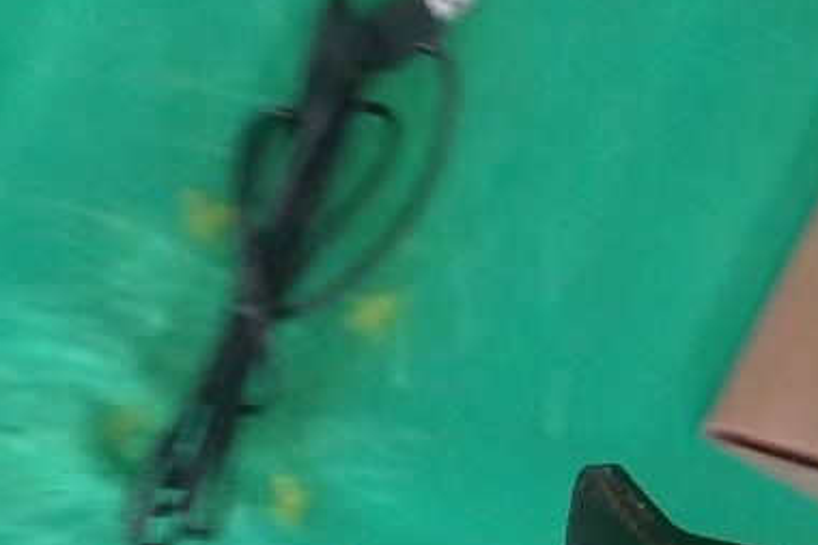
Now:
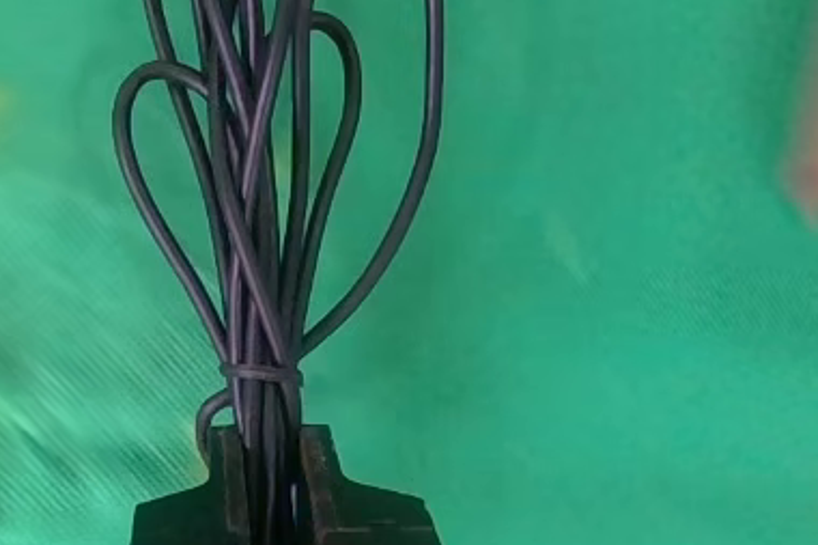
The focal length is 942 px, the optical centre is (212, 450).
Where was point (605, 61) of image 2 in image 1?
[617, 306]
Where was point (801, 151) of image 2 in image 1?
[723, 401]
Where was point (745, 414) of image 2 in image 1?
out of view
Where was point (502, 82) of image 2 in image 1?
[549, 301]
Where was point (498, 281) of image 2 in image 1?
[507, 430]
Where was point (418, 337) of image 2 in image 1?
[445, 453]
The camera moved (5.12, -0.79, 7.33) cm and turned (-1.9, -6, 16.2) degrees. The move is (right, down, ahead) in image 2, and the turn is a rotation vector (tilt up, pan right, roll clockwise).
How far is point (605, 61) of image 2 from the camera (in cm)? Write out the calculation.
Same point in image 1: (617, 306)
Lens distortion: small
Without the rotation = (617, 306) rotated by (1.9, 6, -16.2) degrees = (677, 138)
Disparity in y = 138 − 61 = 77 px
Pixels from centre = 138 − 450 = -312 px
Depth = (focal length × move down − pixels from centre × move ahead) ÷ disparity = (942 × (-0.79) − (-312) × 7.33) ÷ 77 = (-744.18 − (-2286.96)) ÷ 77 = 1542.78 ÷ 77 = 20.0 cm
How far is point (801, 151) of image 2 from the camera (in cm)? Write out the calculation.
Same point in image 1: (723, 401)
Lens distortion: small
Without the rotation = (723, 401) rotated by (1.9, 6, -16.2) degrees = (819, 201)
Disparity in y = 201 − 151 = 50 px
Pixels from centre = 201 − 450 = -249 px
Depth = (focal length × move down − pixels from centre × move ahead) ÷ disparity = (942 × (-0.79) − (-249) × 7.33) ÷ 50 = (-744.18 − (-1825.17)) ÷ 50 = 1080.99 ÷ 50 = 21.6 cm
